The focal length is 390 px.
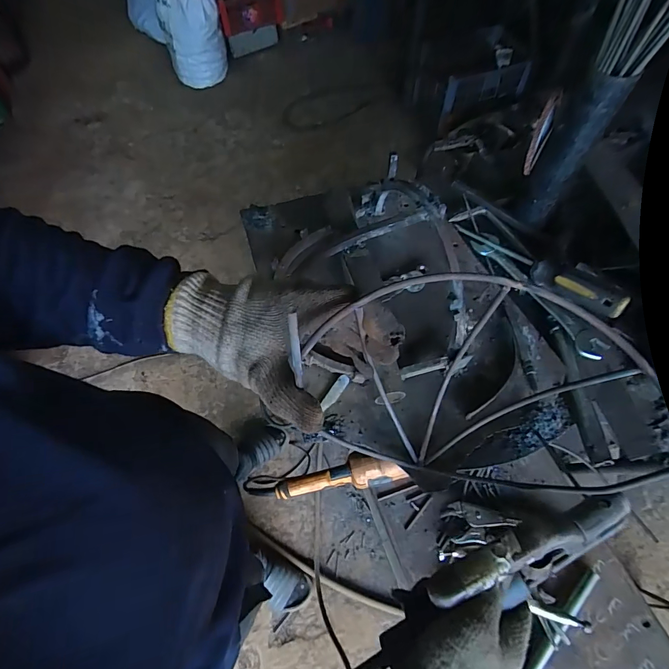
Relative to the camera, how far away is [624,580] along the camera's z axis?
0.61 meters

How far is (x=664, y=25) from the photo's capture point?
35.3 centimetres

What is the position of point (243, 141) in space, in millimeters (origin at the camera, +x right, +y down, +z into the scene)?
(-450, -959, 1943)

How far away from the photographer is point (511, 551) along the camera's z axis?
0.30 metres

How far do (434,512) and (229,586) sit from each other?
0.41 m

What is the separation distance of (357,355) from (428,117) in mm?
1849

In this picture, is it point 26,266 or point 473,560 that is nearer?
point 26,266

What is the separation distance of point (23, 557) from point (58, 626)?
0.04 m

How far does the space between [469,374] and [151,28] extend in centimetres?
267.0

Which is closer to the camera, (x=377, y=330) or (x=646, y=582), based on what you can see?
(x=377, y=330)

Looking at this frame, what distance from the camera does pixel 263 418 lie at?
127.7cm

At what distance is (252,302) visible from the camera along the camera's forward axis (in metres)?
0.27

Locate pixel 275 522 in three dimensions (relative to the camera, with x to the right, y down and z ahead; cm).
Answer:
(-17.1, 54.3, 113.1)

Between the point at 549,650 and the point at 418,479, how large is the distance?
40.8 cm

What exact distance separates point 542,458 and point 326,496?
64.6cm

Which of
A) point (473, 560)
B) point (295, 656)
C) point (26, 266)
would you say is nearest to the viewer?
point (26, 266)

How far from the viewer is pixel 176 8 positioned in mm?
1871

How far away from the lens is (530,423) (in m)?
0.42

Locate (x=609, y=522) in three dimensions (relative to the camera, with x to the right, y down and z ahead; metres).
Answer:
(0.231, 0.158, 0.329)

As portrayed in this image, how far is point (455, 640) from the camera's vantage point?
27.9 cm

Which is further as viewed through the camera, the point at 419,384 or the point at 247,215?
the point at 247,215

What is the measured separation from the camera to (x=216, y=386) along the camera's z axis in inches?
52.54

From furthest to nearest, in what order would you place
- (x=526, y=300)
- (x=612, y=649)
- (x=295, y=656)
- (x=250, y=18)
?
(x=250, y=18)
(x=295, y=656)
(x=612, y=649)
(x=526, y=300)
